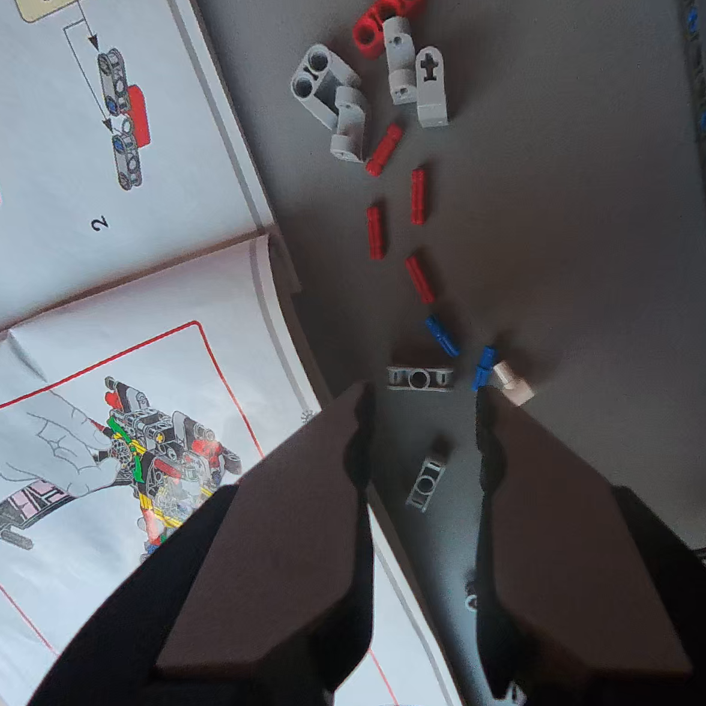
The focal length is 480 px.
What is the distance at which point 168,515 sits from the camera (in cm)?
18.3

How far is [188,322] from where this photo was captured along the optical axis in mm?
162

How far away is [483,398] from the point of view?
120mm

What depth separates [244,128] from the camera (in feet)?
0.568

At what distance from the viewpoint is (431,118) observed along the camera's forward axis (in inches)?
5.84

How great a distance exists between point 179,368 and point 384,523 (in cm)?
8.4

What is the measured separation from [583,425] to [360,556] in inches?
4.42

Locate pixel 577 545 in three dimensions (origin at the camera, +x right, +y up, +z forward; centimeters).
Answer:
(3.8, -3.2, 7.2)

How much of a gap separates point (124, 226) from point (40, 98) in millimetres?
42

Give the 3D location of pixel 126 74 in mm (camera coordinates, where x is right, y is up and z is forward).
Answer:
(-65, 80, 175)

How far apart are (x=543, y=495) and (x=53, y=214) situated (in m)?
0.181

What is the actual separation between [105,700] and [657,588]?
0.077 meters

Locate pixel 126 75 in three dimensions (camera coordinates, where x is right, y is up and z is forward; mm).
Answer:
(-65, 80, 175)

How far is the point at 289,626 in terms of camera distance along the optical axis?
0.212 ft

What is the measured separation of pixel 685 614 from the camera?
5.7 cm

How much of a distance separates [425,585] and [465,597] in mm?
16

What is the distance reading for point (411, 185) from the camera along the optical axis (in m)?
0.161

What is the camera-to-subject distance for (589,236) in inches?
5.87
